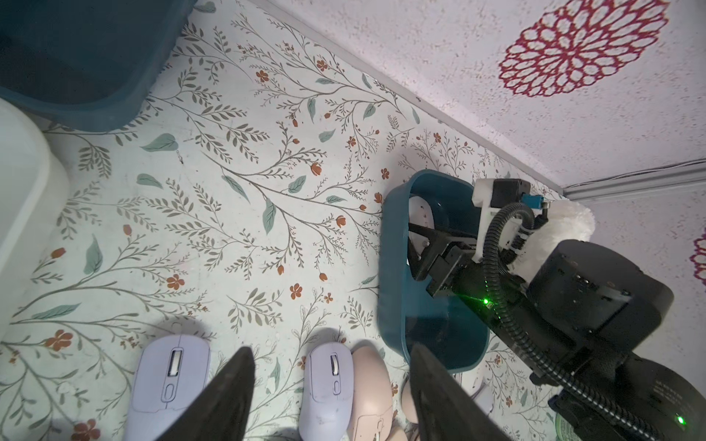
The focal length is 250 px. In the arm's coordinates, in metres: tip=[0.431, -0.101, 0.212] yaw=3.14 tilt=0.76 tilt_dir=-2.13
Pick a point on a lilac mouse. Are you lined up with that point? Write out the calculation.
Lilac mouse: pixel (328, 390)
Spot straight below the gripper: (254, 295)
Offset right in the image ~ 0.077 m
Offset up in the image ~ -0.095 m
Image right, in the arm's axes = (cos(yaw), sin(yaw)) = (cos(3.14), sin(3.14)) = (-1.000, 0.002)
Image up, in the arm's axes = (-sin(yaw), cos(yaw)) = (-0.002, -1.000)
Move = offset right * image right + offset up * image up = 0.077 * (-1.000, 0.002) + (-0.095) * (-0.002, -1.000) = (-0.077, 0.095) m
Goal = tip + move = (0.431, -0.101) + (-0.077, 0.095) = (0.354, -0.006) m
Distance to move = sqrt((-0.077)**2 + 0.095**2) = 0.122 m
Lined up (within 0.02 m)? 0.122 >= 0.02, so no
